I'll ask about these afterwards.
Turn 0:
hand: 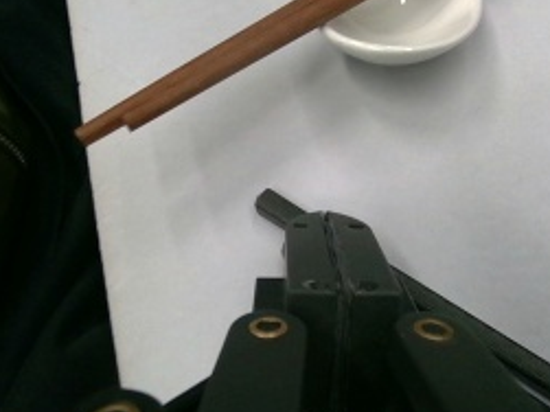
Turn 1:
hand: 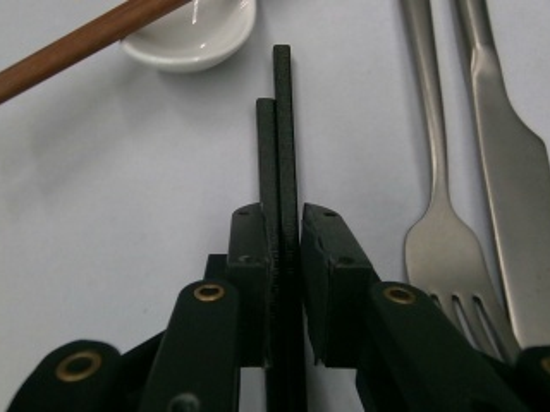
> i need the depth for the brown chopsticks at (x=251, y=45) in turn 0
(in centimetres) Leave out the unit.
11.4
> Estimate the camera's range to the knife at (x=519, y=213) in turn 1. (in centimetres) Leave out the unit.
11.4
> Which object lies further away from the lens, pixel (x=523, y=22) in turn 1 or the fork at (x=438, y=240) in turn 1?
pixel (x=523, y=22) in turn 1
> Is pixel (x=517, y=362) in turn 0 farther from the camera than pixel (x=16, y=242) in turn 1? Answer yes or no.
no
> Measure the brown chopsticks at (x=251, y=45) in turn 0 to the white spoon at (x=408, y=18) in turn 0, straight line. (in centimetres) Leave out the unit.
4.5
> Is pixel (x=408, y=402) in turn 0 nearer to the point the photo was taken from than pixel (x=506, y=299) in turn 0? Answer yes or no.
yes
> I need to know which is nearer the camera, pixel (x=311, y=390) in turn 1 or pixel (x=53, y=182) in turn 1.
pixel (x=311, y=390) in turn 1
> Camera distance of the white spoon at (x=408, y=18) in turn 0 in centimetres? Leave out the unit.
12.8
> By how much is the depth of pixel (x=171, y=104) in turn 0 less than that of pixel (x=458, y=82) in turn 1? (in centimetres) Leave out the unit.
2.4
